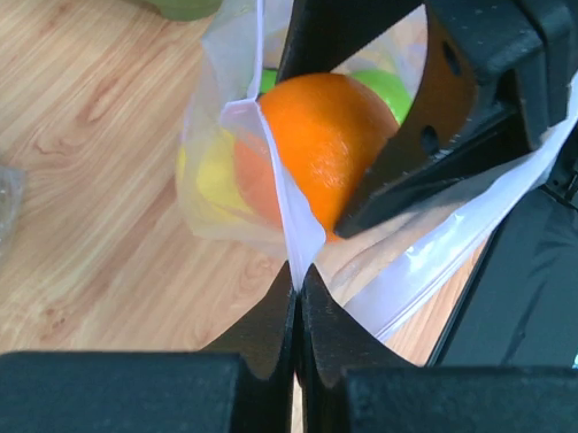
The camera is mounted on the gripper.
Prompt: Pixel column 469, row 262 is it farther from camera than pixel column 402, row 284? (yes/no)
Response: Yes.

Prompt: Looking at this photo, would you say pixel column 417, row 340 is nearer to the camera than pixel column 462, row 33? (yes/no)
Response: No.

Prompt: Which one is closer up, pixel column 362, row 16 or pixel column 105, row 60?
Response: The nearer one is pixel column 362, row 16.

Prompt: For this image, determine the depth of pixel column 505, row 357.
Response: Roughly 39.8 cm from the viewpoint.

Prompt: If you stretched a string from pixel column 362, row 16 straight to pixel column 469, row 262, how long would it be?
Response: About 30.2 cm, straight-line.

